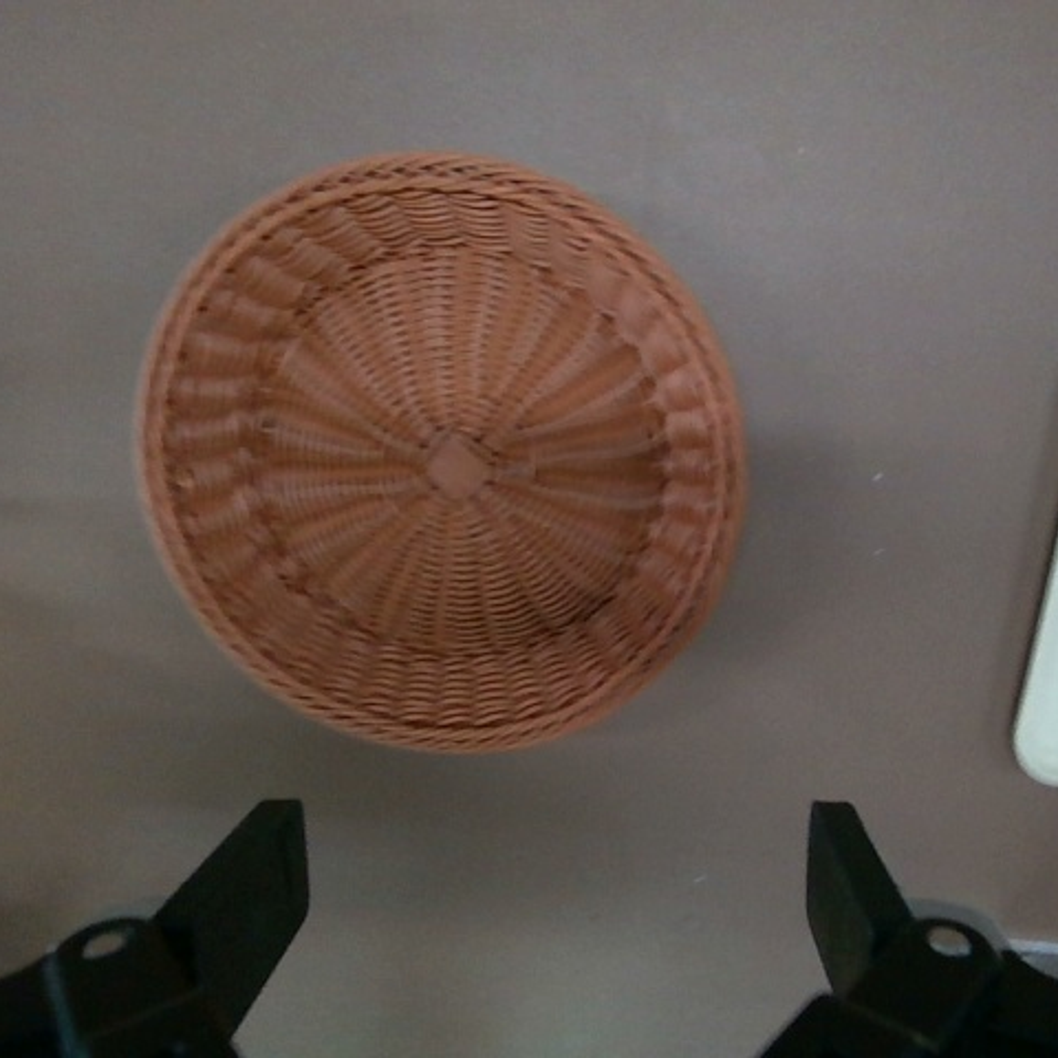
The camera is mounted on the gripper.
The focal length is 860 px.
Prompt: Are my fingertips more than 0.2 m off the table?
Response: yes

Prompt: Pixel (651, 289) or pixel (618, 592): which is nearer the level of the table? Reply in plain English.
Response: Pixel (618, 592) is lower.

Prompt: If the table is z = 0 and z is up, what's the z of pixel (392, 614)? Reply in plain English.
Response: Its height is 0.016 m.

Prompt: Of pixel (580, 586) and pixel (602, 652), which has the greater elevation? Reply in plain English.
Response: It's pixel (602, 652).

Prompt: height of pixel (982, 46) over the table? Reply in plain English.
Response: It's 0.000 m up.

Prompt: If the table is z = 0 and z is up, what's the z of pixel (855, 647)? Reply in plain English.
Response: Its height is 0.000 m.

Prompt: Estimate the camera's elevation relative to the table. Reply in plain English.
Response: The camera is at 0.459 m.

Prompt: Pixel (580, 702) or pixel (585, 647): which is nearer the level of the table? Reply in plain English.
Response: Pixel (585, 647) is lower.

